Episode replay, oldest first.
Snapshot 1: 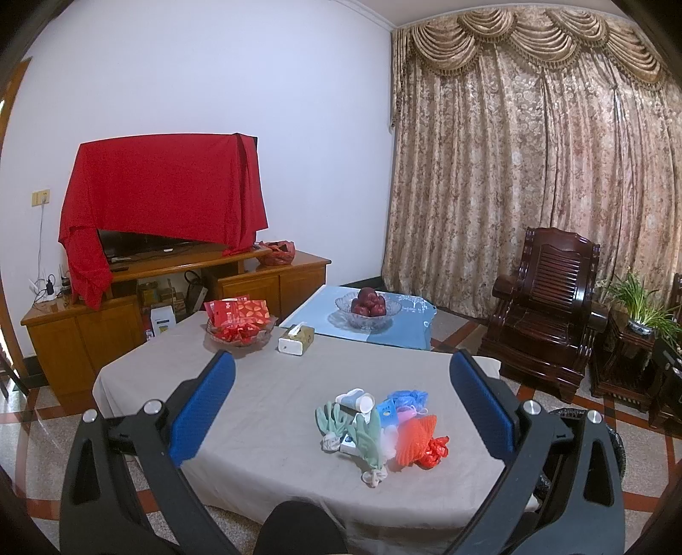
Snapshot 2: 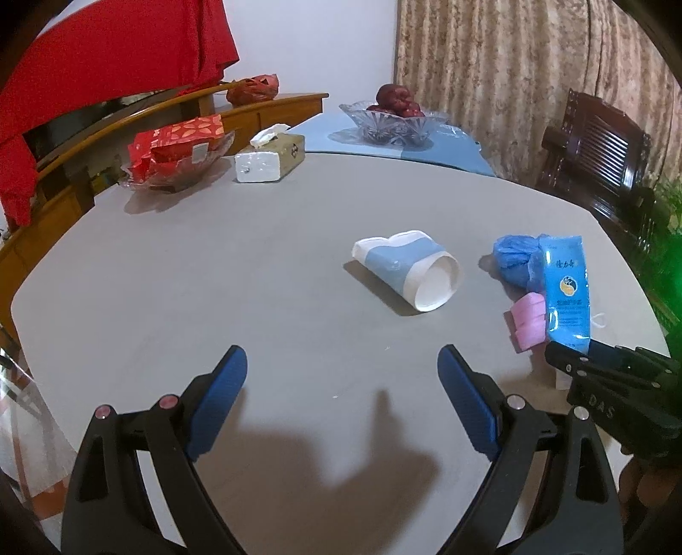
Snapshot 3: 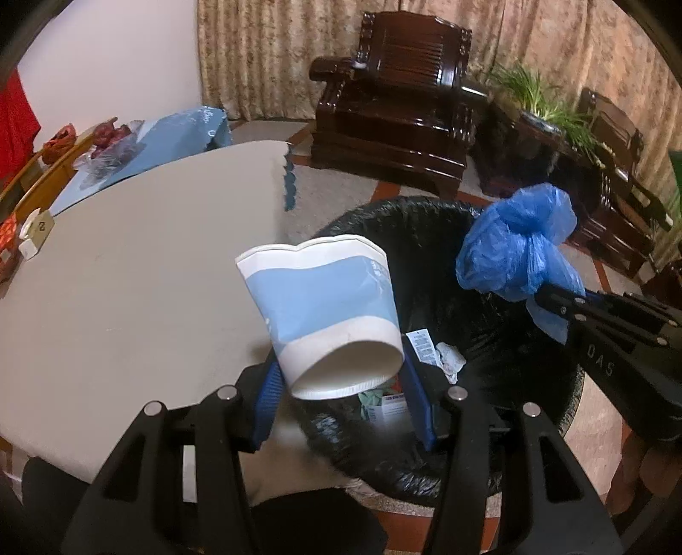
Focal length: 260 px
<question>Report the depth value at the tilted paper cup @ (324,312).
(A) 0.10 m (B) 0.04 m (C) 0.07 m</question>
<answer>(A) 0.10 m</answer>
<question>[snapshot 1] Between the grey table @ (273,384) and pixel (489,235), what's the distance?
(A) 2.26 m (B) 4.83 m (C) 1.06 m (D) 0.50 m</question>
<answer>(A) 2.26 m</answer>
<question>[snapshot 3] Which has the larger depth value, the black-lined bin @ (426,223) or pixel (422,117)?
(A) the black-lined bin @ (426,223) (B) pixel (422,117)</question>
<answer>(B) pixel (422,117)</answer>
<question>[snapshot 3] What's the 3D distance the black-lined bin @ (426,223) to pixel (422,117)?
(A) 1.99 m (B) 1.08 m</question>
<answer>(B) 1.08 m</answer>
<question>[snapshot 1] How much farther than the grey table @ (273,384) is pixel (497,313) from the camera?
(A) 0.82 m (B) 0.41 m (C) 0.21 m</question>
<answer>(A) 0.82 m</answer>
